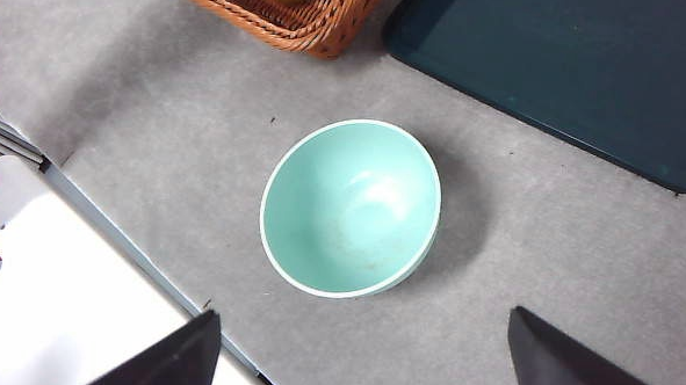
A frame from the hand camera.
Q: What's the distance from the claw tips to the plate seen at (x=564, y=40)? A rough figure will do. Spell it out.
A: thirty-three centimetres
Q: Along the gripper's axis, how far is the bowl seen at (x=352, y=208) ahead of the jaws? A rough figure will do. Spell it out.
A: twenty-five centimetres
